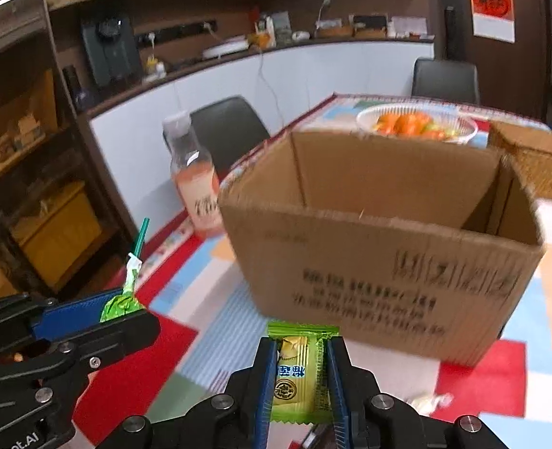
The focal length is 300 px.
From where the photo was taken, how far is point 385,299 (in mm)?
200

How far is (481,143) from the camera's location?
0.589 m

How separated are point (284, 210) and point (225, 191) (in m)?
0.062

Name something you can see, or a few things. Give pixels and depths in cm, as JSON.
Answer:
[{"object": "open box", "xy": [373, 243], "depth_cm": 17.4}, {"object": "yellow-green snack packet", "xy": [299, 375], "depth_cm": 10.4}]

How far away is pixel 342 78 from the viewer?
183.1 cm

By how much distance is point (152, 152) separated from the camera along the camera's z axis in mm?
1027

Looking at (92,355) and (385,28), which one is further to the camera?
(385,28)

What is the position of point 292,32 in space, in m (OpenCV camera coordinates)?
(0.090, -1.552, 2.011)

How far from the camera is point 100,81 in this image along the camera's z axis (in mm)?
1061

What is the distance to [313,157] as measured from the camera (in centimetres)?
32.6

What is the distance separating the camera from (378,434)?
0.060 m

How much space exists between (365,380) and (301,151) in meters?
0.279

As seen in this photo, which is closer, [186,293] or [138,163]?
[186,293]

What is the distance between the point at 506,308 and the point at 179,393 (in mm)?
299

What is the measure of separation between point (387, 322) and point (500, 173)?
18.4cm

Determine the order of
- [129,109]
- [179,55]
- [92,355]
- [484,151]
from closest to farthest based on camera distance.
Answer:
1. [92,355]
2. [484,151]
3. [129,109]
4. [179,55]

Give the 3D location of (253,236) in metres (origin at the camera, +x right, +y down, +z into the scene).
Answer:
(-0.017, 0.009, 0.226)

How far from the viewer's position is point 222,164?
92.1 cm
